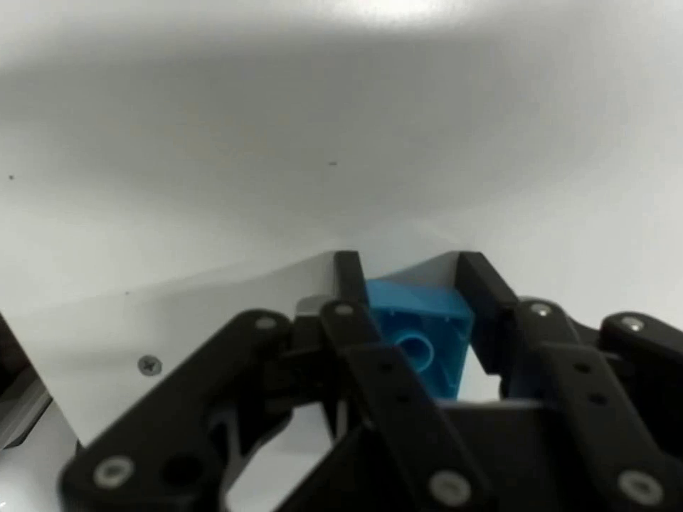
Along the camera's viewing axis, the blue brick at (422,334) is 15.6 centimeters out.
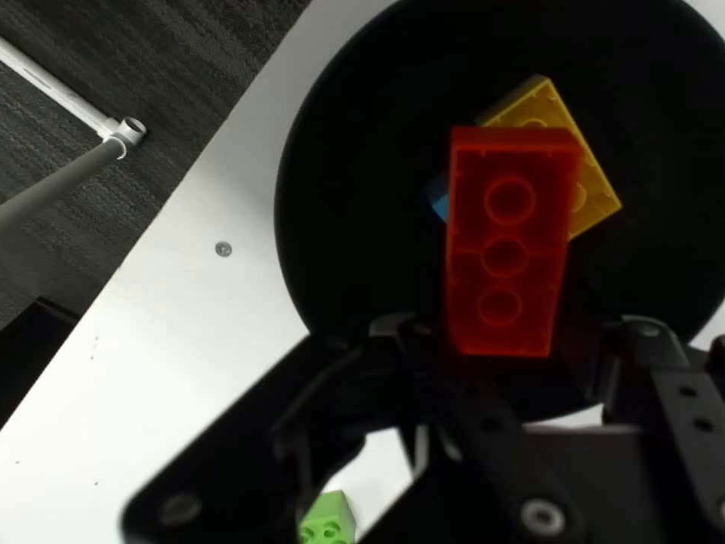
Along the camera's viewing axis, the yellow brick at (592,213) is 22.2 centimeters out.
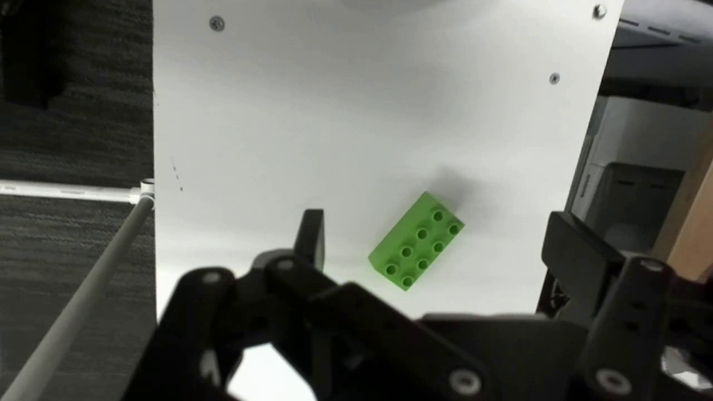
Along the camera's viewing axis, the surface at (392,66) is 26.8 centimeters out.
